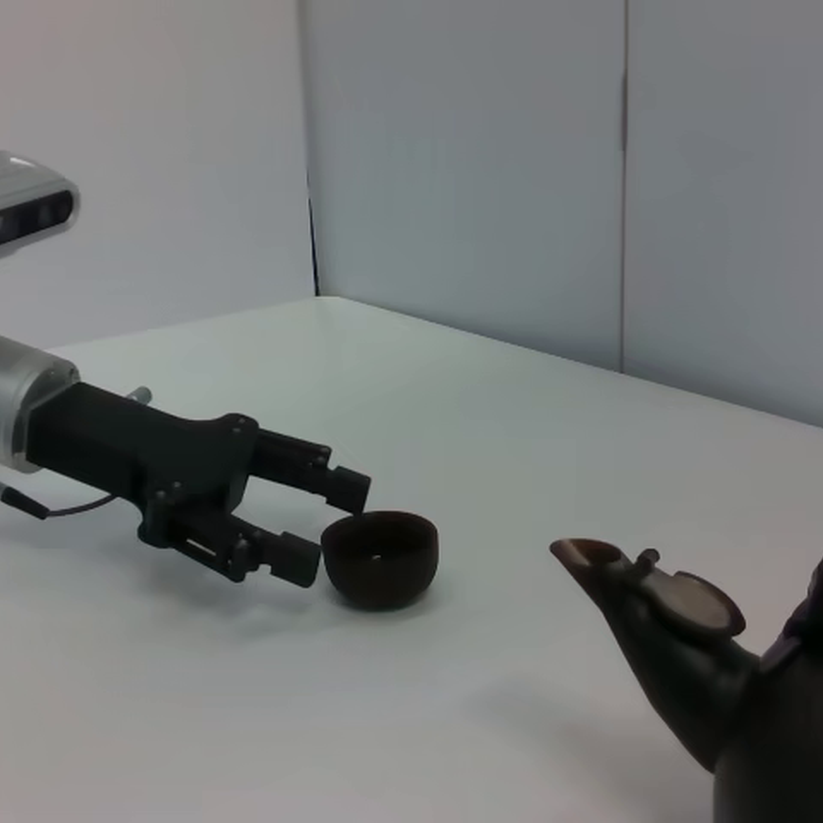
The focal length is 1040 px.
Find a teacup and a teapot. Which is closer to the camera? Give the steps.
Teacup: pixel (381, 563), depth ≈ 44.0 cm
Teapot: pixel (775, 755), depth ≈ 22.1 cm
Comparison: 22.1 < 44.0
Closer to the camera: teapot
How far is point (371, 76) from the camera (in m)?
0.911
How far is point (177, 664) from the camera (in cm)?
42.0
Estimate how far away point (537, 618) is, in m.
0.437
